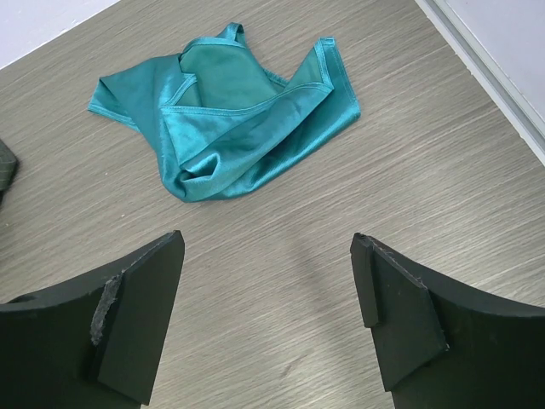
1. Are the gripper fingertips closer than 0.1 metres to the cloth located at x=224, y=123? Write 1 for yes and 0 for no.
0
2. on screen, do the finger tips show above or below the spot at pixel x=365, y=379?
above
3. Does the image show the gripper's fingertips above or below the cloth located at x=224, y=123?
below
